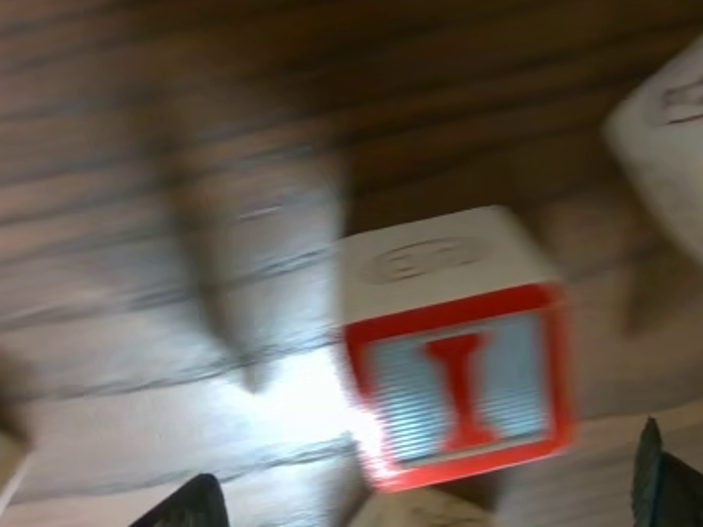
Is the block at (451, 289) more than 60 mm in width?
no
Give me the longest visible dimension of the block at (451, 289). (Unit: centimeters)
roughly 4.1 cm
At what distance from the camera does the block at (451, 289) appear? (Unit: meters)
roughly 0.076 m
